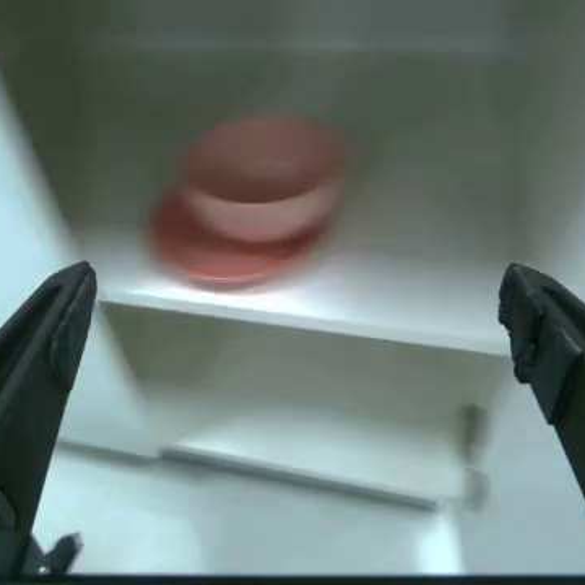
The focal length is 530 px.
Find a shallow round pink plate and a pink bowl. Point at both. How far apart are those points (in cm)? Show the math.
Shallow round pink plate: pixel (221, 262), depth ≈ 44.4 cm
Pink bowl: pixel (264, 161), depth ≈ 48.6 cm
Difference in the image plane ≈ 10.1 cm
Depth difference = 48.6 - 44.4 = 4.2 cm
Straight-line distance = √(difference in the image plane² + depth difference²) = √(10.1² + 4.2²) = 10.9 cm
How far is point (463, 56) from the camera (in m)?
0.640
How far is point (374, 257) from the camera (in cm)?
45.0
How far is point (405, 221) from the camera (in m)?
0.471
